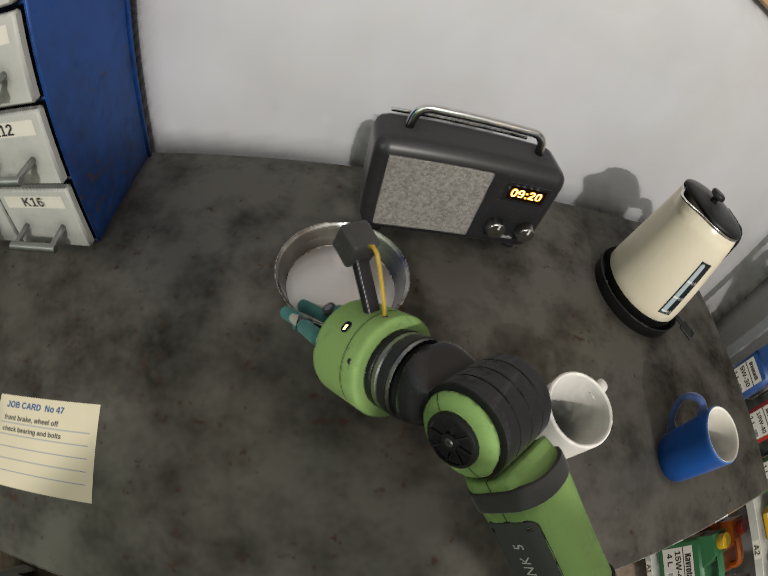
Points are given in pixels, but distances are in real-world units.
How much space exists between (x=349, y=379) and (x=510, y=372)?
109 millimetres

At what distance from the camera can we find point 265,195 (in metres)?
0.54

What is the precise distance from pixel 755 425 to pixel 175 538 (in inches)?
52.06

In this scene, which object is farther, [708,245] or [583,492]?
[708,245]

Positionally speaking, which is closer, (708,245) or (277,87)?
(708,245)

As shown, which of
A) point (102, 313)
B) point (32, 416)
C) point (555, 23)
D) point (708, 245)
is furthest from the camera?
point (555, 23)

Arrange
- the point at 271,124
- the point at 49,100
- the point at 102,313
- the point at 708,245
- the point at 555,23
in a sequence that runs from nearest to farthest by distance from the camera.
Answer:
the point at 49,100, the point at 102,313, the point at 708,245, the point at 555,23, the point at 271,124

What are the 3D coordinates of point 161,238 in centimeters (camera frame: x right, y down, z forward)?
(-29.6, -6.6, 46.2)

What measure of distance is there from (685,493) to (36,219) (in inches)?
37.55

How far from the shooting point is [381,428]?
1.247ft

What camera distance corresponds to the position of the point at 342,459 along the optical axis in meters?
0.35

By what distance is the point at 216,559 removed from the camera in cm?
26.9

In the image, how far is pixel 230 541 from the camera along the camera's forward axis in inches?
11.13

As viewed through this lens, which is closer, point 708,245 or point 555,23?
point 708,245

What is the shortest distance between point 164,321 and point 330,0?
17.83 inches

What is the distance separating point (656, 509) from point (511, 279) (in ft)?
1.26

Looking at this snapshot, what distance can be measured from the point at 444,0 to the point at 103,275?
56.9 cm

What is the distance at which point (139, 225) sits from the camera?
1.530ft

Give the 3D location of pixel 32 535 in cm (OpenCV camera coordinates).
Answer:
(-34.6, 24.4, 21.8)

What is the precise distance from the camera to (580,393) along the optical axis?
1.202 ft

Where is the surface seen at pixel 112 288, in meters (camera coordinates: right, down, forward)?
(-0.333, 0.001, 0.403)

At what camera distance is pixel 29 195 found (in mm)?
336

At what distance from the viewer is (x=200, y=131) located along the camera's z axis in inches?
22.23
